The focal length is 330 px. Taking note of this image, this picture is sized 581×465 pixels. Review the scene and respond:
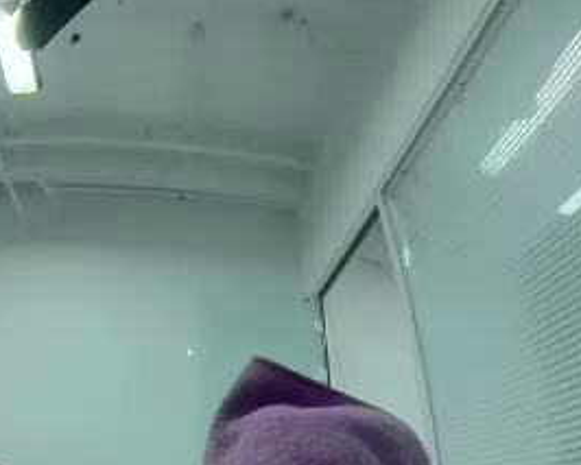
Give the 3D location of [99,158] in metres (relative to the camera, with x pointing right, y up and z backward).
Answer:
(-1.561, 0.700, -2.616)

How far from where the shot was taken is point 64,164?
2.49m

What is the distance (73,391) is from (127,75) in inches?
88.67

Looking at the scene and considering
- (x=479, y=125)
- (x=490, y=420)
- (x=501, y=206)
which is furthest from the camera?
(x=479, y=125)

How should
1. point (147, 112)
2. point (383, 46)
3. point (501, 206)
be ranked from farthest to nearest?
point (147, 112) > point (383, 46) > point (501, 206)

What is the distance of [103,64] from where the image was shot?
2.24 metres

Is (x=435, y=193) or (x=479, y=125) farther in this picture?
(x=435, y=193)

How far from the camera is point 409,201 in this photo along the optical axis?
1.46 metres

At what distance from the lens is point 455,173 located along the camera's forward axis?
119.7cm

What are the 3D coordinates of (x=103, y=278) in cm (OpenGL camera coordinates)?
(-131.9, -26.3, -213.5)

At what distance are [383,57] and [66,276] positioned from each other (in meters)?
2.48

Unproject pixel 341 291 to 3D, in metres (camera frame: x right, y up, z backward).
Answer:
(0.350, -0.386, -2.208)

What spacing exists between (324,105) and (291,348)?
73.67 inches

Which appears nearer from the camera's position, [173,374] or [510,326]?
[510,326]

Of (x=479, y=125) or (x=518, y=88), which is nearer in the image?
(x=518, y=88)

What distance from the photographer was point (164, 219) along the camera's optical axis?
2.63 m

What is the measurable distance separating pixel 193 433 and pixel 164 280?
1.09 meters

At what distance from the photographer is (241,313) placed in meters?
2.16

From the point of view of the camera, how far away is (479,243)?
1004mm

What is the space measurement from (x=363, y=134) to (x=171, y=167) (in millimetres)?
1581

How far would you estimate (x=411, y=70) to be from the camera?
5.382 ft

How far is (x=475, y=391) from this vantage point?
0.83 metres

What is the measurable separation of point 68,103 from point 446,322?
2.98m
